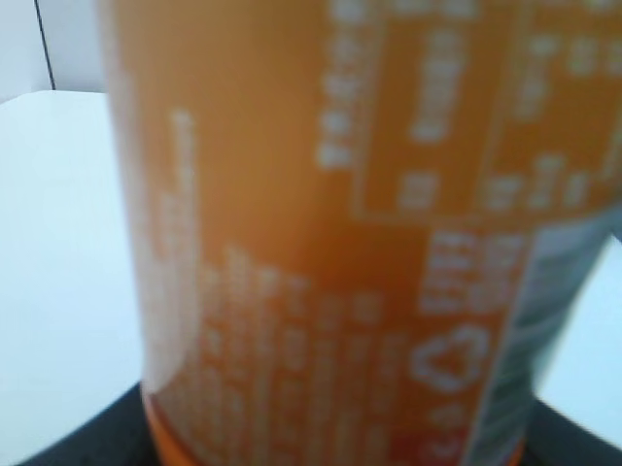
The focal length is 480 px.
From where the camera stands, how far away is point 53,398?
205 millimetres

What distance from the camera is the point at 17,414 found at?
19.8cm

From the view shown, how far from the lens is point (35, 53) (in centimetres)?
63.3

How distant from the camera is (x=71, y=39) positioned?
0.621 m

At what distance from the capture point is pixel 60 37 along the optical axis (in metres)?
0.621

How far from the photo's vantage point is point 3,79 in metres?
0.599

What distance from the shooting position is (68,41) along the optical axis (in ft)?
2.043
